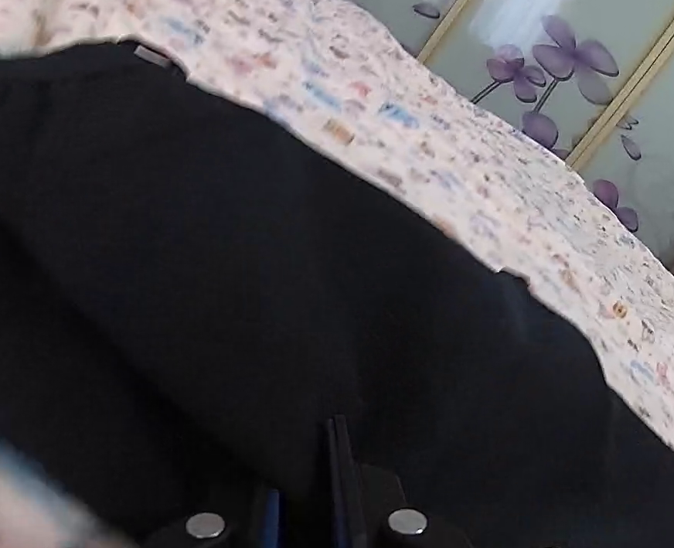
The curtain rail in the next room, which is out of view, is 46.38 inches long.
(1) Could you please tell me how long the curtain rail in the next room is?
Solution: 46.38 inches.
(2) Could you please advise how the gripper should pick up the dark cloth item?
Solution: Please pinch a raised fold of the fabric gently and lift it slowly so that the patterned cloth beneath isn't dragged along.
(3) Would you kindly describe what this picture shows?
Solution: A piece of black fabric, apparently a garment, lies on pale printed bedding, with part of a gripper at the bottom and panels decorated with purple flowers in the background.
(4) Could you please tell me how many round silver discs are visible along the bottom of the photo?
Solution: Two round silver discs.
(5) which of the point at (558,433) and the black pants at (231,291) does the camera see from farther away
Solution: the point at (558,433)
